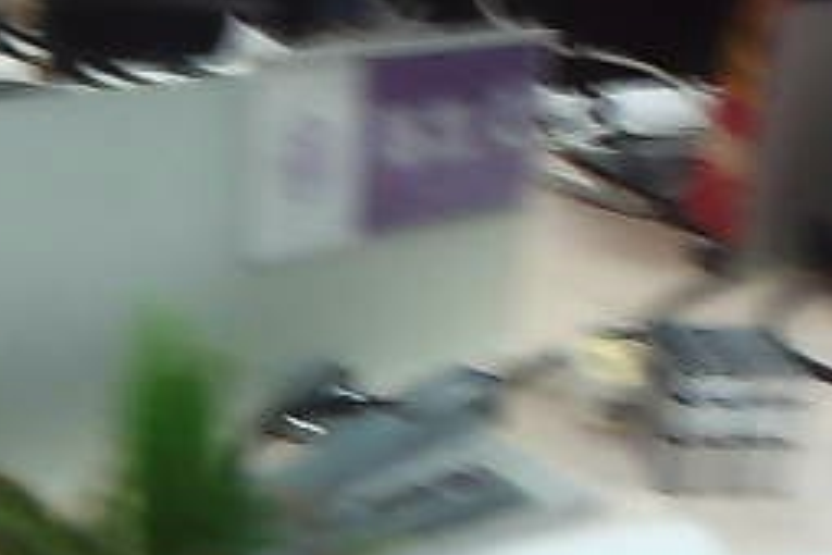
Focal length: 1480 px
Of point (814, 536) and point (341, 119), point (341, 119) is higher.
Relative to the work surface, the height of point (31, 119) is 15 centimeters.
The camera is 30 centimeters above the work surface.
